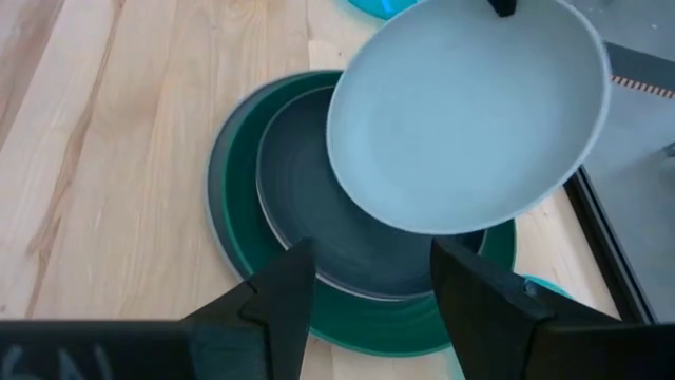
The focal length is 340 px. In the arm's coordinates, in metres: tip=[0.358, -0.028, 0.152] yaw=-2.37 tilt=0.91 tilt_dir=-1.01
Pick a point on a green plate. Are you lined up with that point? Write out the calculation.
Green plate: pixel (375, 327)
Going straight down, the gripper lands at: (295, 328)
Error right in the image ≈ 0.047 m
Error up in the image ≈ -0.003 m
Image right, in the arm's axes = (cos(yaw), sin(yaw)) = (cos(-2.37), sin(-2.37)) = (-0.717, -0.697)
Image up, in the arm's axes = (-sin(yaw), cos(yaw)) = (0.697, -0.717)
Move = error right · image right + error up · image up = 0.047 · (-0.717, -0.697) + (-0.003) · (0.697, -0.717) = (-0.036, -0.031) m
Goal = tip + move = (0.358, -0.028) + (-0.036, -0.031) = (0.322, -0.059) m
Distance to move = √((-0.036)² + (-0.031)²) = 0.048 m
Lined up (within 0.02 m)? 0.048 ≥ 0.02, so no
